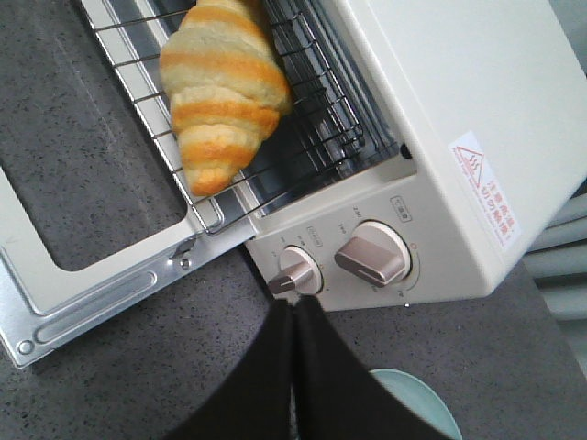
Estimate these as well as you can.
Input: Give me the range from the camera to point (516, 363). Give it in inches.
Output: 21.1 inches
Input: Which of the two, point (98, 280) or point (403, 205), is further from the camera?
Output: point (98, 280)
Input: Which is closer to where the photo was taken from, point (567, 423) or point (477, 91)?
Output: point (477, 91)
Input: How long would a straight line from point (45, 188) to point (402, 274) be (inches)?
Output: 9.0 inches
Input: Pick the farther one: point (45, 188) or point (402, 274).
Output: point (45, 188)
